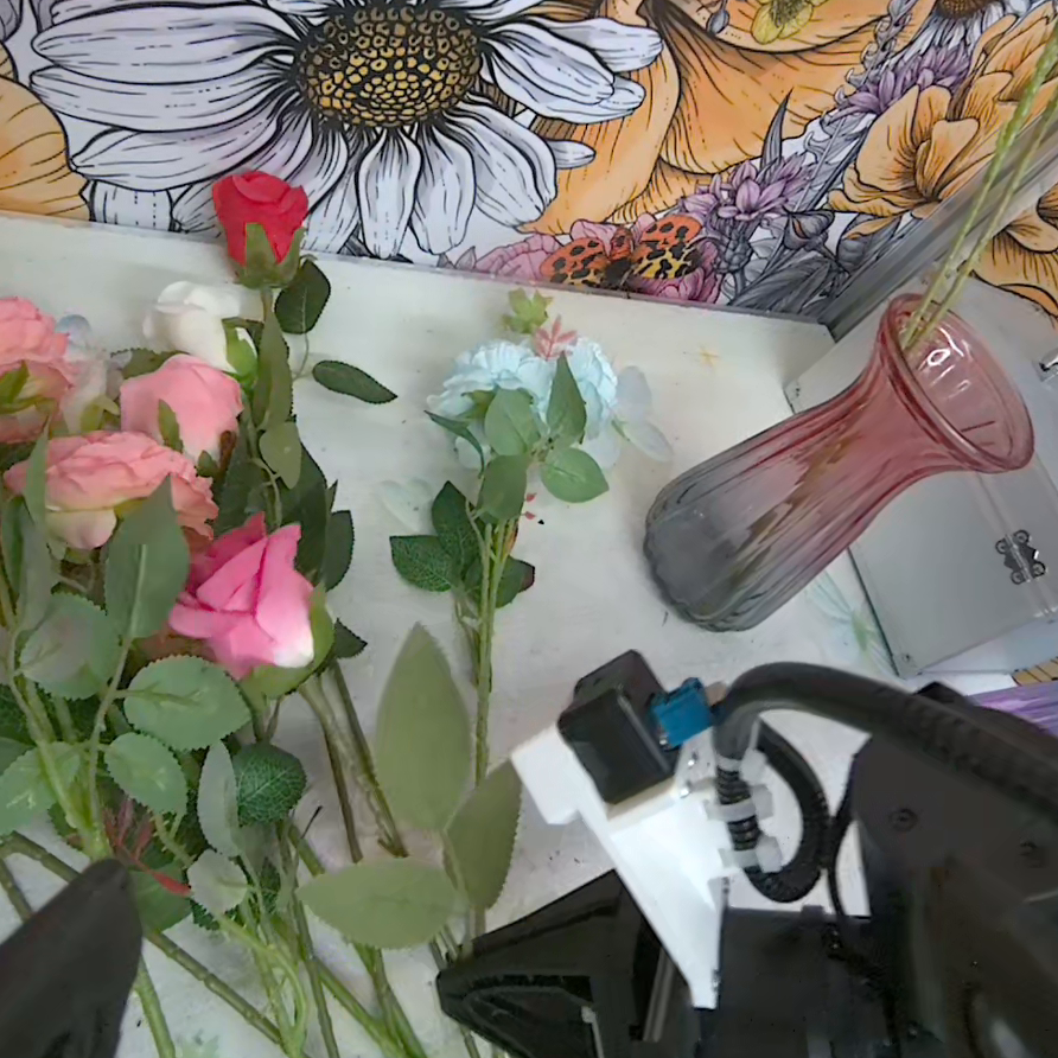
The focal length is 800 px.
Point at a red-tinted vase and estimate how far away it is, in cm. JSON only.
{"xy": [750, 524], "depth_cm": 47.2}
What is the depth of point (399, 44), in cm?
44.5
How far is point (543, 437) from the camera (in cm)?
48.1
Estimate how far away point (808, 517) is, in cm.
45.1
